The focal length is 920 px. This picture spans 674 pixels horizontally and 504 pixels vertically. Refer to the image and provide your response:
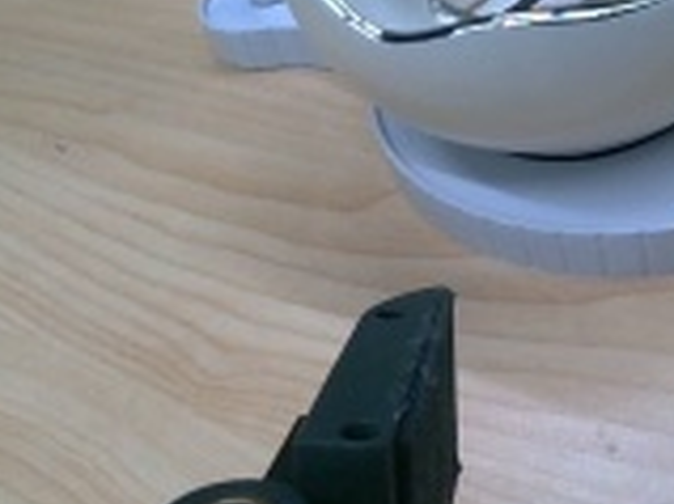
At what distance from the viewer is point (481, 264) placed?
23.8cm

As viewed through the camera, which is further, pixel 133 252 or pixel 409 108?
pixel 133 252

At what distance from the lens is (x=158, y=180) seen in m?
0.32

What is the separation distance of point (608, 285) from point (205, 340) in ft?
0.35

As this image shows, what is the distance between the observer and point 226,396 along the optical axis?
0.787ft

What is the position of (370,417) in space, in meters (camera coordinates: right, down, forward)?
(0.003, 0.014, 0.078)

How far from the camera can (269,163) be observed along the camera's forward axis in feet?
0.99

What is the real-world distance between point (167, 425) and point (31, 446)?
38mm

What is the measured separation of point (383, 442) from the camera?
0.07 metres

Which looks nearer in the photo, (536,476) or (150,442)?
(536,476)

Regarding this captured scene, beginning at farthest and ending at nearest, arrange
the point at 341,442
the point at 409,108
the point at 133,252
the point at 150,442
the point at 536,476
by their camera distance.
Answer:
the point at 133,252, the point at 150,442, the point at 409,108, the point at 536,476, the point at 341,442

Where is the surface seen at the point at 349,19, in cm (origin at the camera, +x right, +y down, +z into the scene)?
(0.4, -4.8, 20.0)

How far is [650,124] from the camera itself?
0.669 ft

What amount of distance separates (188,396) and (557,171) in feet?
0.36

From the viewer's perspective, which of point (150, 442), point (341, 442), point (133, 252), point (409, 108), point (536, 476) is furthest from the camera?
point (133, 252)

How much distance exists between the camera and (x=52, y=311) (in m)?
0.29

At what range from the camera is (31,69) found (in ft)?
1.32

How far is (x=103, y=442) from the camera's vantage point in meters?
0.24

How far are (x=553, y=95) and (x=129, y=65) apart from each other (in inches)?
8.86

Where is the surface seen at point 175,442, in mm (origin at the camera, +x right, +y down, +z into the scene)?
(-38, 47, 236)

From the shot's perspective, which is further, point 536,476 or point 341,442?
point 536,476

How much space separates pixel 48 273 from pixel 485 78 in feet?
0.55

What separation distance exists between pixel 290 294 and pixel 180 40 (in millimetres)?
158
